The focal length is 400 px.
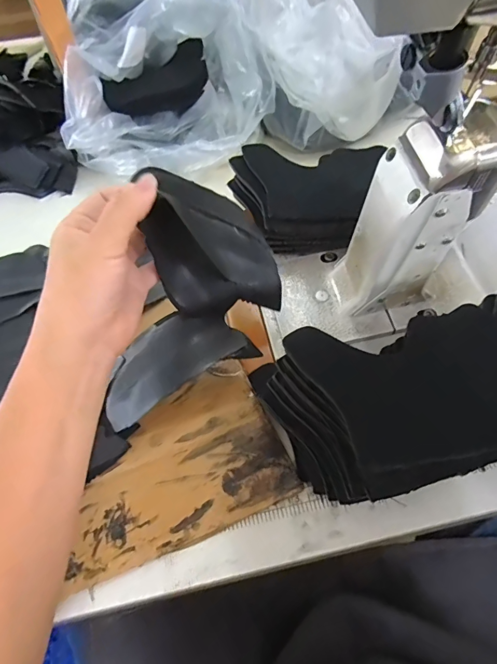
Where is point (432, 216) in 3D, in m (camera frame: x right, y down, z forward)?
(0.119, -0.074, 0.257)

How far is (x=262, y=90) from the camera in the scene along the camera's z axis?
0.51m

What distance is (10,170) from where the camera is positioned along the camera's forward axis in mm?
533

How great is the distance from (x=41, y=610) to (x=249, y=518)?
14.4 centimetres

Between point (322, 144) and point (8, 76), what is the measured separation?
23.74 inches

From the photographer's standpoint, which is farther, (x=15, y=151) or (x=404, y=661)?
(x=15, y=151)

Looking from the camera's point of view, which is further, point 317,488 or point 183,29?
point 183,29

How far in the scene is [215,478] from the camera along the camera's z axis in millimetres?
309

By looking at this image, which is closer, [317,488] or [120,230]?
[120,230]

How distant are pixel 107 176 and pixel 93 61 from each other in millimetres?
126

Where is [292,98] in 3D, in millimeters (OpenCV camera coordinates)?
(53, -281, 478)

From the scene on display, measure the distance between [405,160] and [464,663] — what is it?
432 mm

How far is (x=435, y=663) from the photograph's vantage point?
0.37 m

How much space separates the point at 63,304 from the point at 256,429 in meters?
0.19

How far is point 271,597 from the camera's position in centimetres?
45.1

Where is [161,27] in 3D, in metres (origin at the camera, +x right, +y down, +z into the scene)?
(-0.097, -0.339, 0.442)

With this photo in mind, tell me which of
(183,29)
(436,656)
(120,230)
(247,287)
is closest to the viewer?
(120,230)

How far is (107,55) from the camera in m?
0.49

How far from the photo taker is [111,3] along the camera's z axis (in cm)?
46.6

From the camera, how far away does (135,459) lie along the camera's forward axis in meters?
0.32

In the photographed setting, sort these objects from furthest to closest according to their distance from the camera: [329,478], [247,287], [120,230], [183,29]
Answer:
[183,29]
[247,287]
[329,478]
[120,230]

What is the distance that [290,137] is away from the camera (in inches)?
20.48

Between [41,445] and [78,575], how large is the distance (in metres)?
0.14
